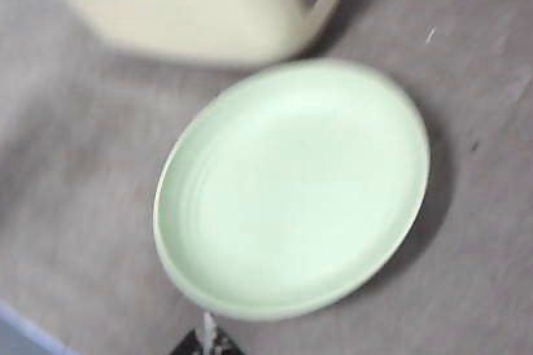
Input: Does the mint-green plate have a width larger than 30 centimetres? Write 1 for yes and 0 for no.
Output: 0
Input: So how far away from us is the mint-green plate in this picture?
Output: 42.2 centimetres
